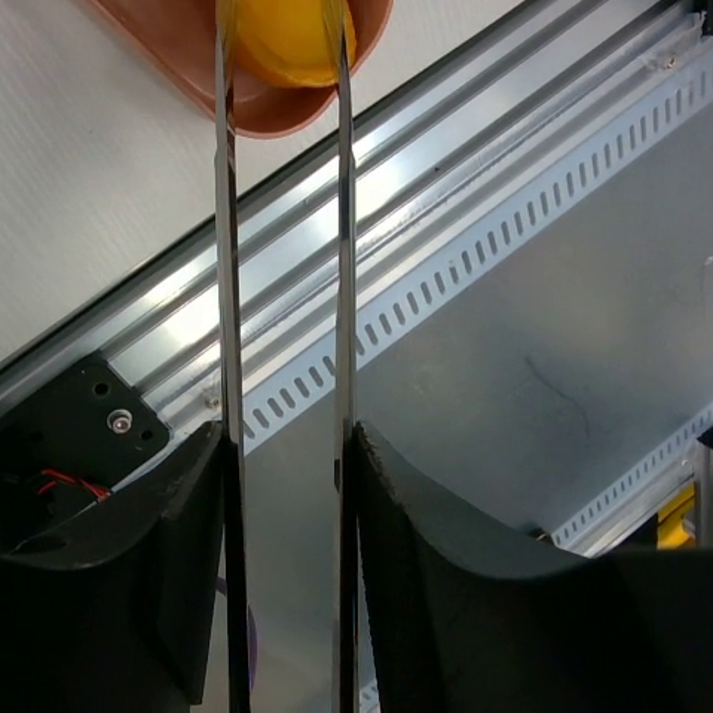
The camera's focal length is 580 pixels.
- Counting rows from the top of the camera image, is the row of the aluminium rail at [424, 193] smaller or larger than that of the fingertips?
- smaller
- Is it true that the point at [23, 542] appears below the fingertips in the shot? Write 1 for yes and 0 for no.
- 1
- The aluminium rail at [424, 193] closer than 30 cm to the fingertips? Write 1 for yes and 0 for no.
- 1
